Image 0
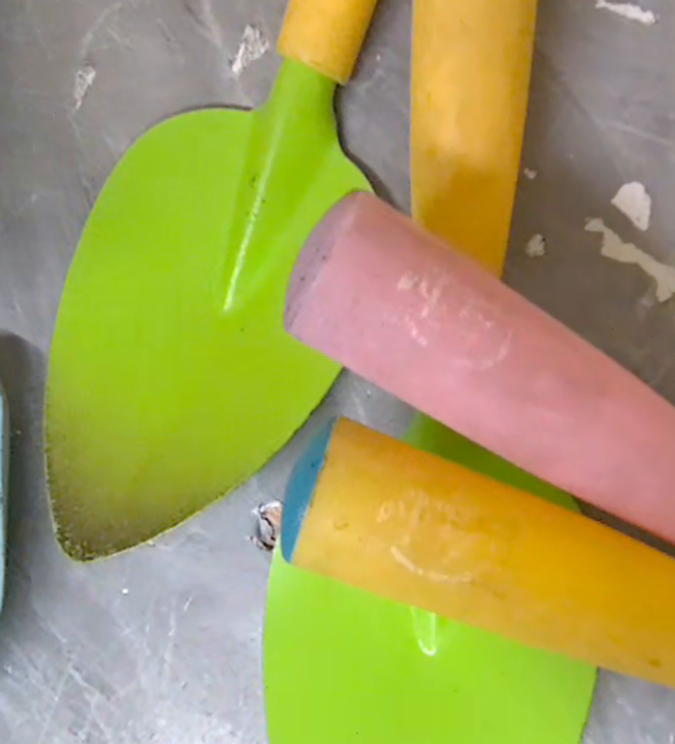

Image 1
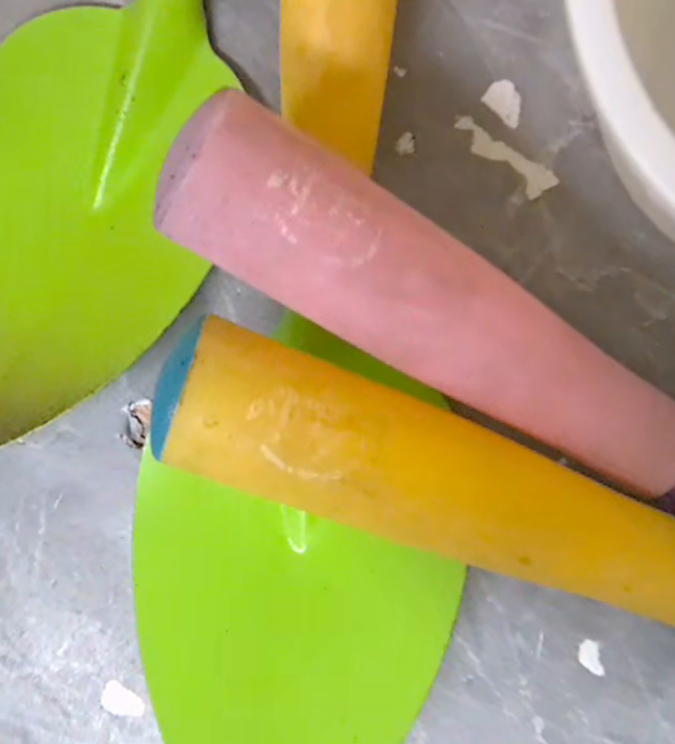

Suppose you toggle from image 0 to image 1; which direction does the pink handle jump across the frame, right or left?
left
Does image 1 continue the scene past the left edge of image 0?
no
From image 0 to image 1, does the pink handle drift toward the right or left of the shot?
left
